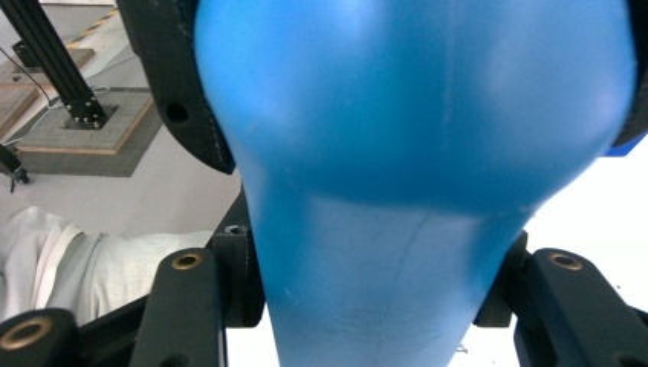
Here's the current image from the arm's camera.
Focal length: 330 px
the bottle @ (x=413, y=153) observed depth: 4.0 cm
the point at (x=213, y=204) distance from viewpoint: 112.1 cm
Distance (the bottle @ (x=413, y=153), the point at (x=543, y=305)): 4.7 cm
farther one between the point at (x=508, y=95) and the point at (x=628, y=282): the point at (x=628, y=282)
lens-to-point at (x=543, y=305) distance: 6.2 cm
viewer distance to the point at (x=240, y=271): 7.8 cm
